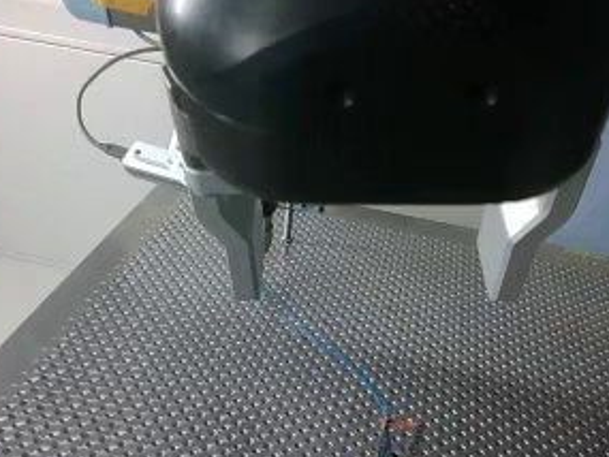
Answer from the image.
What is the direct line distance between the spot at x=548, y=278 and the clip at x=398, y=449? (Unit: cm)
57.9

What is the direct line distance between the spot at x=152, y=419 and the spot at x=80, y=45? (Unit: cm)
120.4

What is the direct line distance between the spot at x=148, y=449 and the spot at x=402, y=242? (Unit: cm)
54.5

